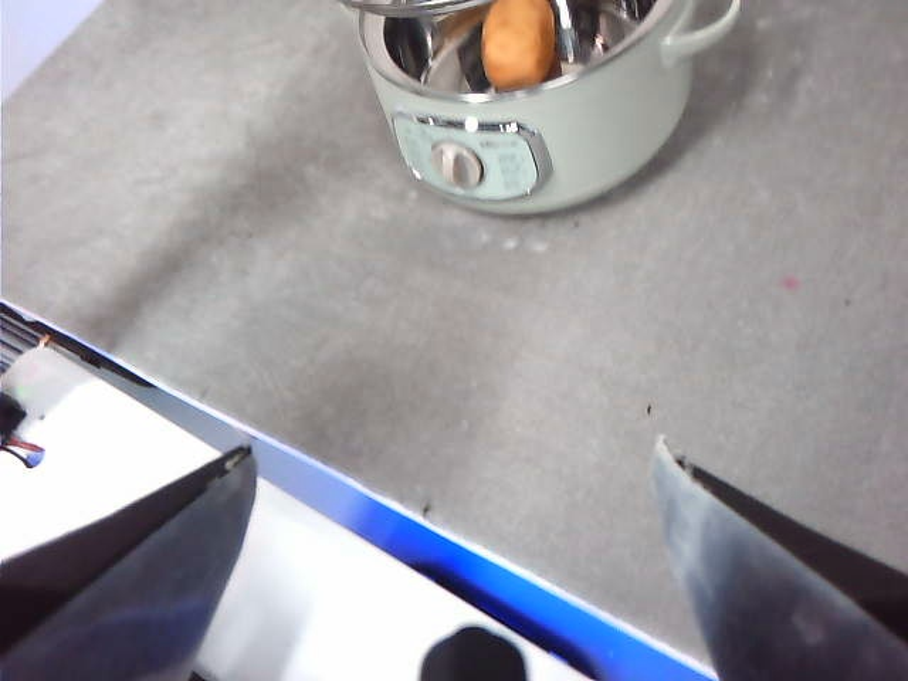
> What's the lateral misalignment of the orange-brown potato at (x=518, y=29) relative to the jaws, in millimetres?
41 mm right to line up with the orange-brown potato at (x=518, y=29).
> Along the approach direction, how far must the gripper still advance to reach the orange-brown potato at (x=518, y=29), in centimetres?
41.8 cm ahead.
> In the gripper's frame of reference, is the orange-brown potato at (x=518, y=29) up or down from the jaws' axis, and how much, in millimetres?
The up/down move of the end effector in its own frame that lines it up with the orange-brown potato at (x=518, y=29) is 115 mm up.
